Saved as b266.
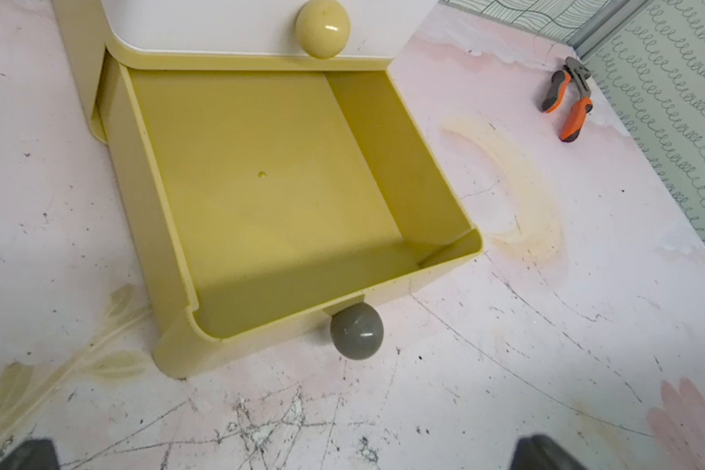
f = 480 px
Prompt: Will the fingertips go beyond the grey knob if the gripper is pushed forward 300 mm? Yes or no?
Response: Yes.

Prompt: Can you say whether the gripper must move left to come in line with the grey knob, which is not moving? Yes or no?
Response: No.

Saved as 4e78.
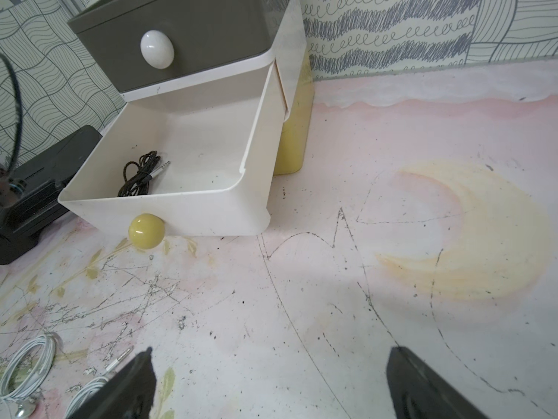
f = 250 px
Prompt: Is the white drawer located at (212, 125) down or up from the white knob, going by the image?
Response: down

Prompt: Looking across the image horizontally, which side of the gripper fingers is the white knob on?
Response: left

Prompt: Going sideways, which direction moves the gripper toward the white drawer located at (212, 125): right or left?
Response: left

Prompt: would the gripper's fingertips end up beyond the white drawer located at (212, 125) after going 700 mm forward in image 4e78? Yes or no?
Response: Yes.

